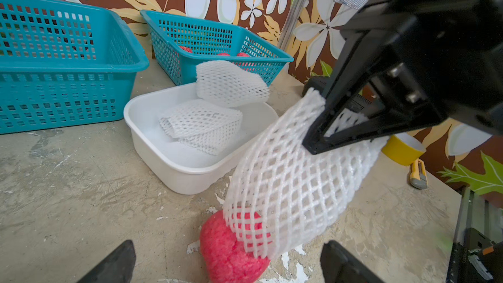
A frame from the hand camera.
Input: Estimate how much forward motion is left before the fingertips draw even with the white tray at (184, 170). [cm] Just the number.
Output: 11.3
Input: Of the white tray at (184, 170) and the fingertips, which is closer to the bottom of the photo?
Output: the fingertips
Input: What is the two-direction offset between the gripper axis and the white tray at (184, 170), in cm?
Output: left 4.9 and down 3.1
